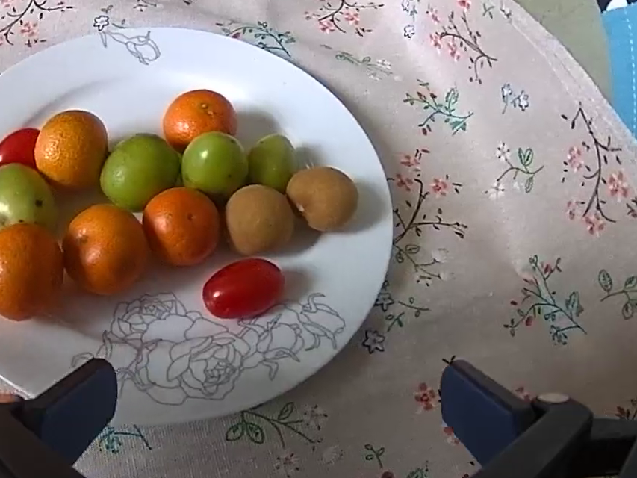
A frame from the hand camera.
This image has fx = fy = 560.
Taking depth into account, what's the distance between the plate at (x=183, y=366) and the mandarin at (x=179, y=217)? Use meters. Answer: 0.054 m
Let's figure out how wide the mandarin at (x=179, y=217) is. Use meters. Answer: 0.029 m
